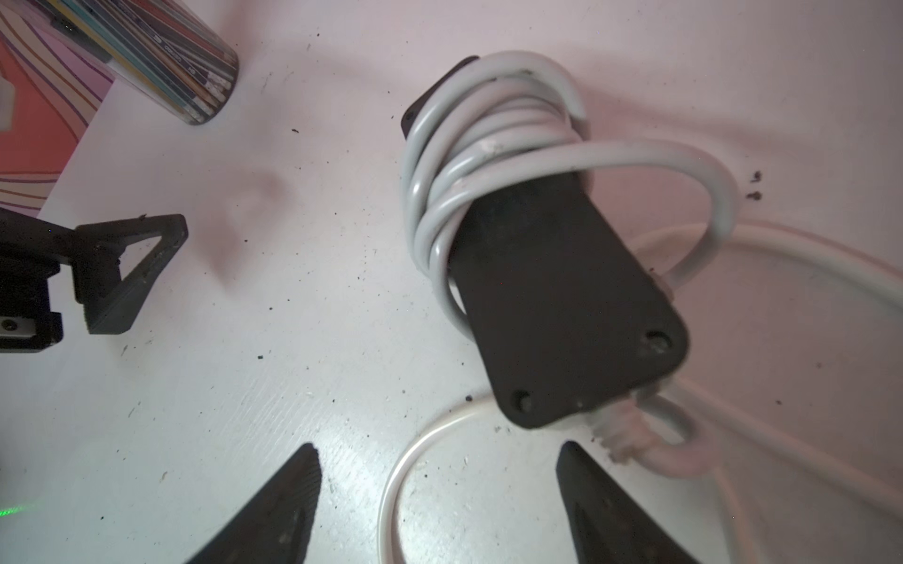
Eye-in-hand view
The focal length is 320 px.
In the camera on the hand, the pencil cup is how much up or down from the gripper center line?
137 mm up
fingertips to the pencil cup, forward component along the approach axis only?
243 mm
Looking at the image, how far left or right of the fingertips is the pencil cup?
233 mm to the left
